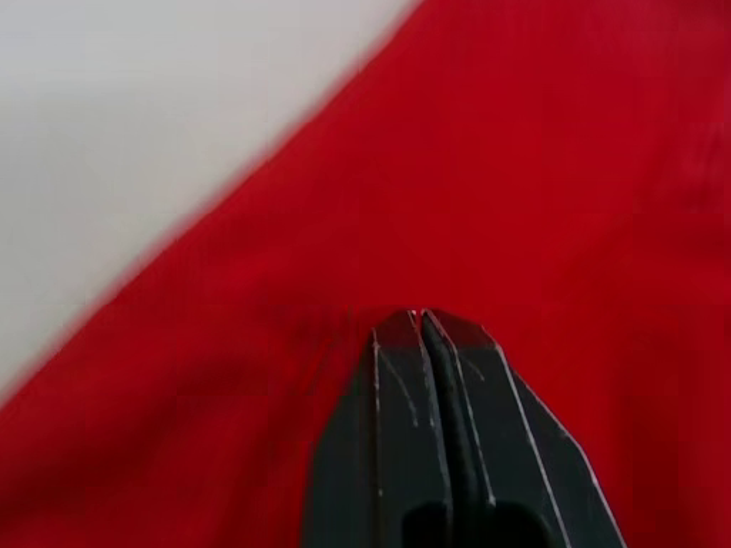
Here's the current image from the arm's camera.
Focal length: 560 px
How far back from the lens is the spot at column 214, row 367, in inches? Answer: 3.5
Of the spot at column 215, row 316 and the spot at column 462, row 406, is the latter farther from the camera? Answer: No
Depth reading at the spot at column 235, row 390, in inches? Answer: 3.5
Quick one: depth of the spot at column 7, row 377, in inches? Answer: 3.3
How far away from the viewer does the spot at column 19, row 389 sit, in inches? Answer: 3.2
